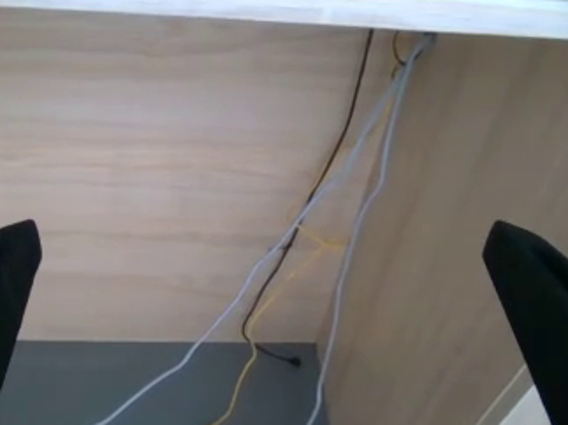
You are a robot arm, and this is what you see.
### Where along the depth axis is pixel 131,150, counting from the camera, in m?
around 0.877 meters

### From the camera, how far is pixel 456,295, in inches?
around 26.6 inches

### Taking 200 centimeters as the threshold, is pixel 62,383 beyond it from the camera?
nope

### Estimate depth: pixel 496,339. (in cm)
around 59.0 centimeters

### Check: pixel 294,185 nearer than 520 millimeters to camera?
nope

